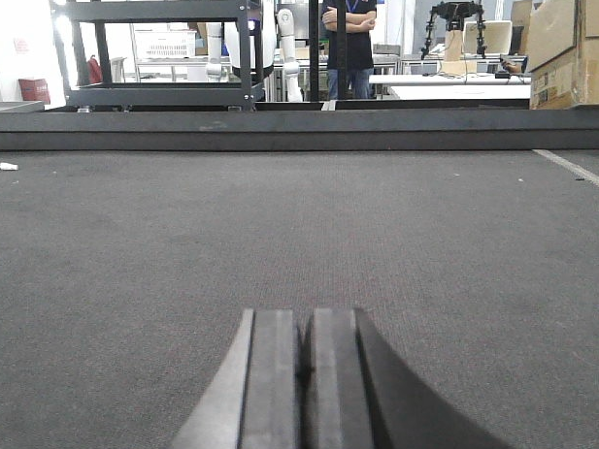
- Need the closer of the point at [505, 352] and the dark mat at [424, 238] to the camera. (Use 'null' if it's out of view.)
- The point at [505, 352]
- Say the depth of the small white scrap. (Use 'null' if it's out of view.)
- 35.5 inches
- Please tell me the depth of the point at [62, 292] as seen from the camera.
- 18.5 inches
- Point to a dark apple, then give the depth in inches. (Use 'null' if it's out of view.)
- null
